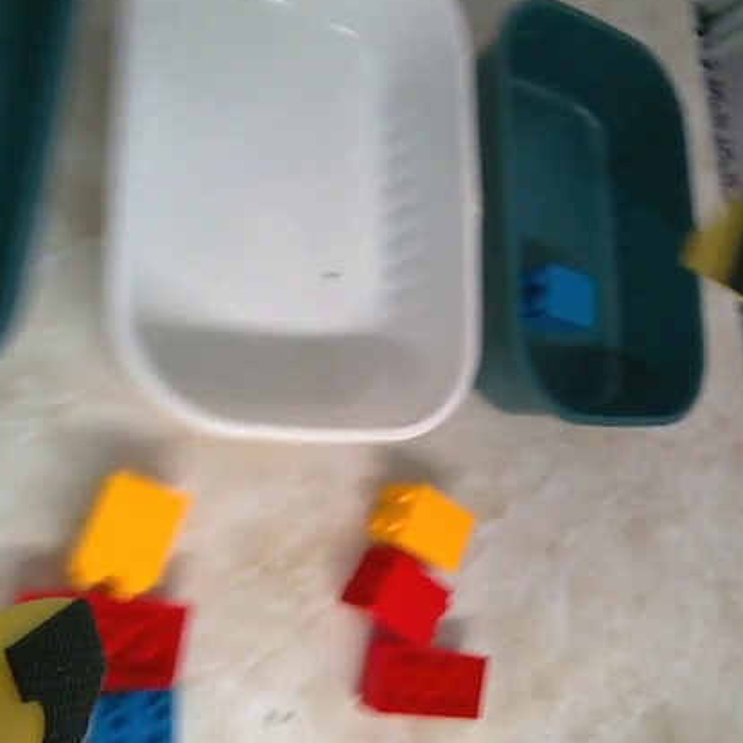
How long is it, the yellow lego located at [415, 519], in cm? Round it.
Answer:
5
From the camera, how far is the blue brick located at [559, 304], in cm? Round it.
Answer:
42
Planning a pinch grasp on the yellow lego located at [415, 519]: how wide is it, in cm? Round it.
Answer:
3
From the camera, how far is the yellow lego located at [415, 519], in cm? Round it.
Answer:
35
